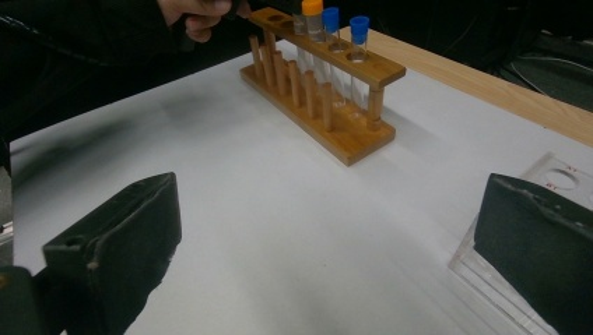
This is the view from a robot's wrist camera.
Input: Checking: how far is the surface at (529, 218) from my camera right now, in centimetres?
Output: 7.1 centimetres
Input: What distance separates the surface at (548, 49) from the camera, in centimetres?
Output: 163.8 centimetres
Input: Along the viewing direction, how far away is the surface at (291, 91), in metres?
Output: 0.390 metres
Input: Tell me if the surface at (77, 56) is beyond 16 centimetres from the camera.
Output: Yep
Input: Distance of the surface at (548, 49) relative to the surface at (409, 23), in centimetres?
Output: 87.1 centimetres
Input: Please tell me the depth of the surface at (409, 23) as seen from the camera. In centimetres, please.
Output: 141.8 centimetres
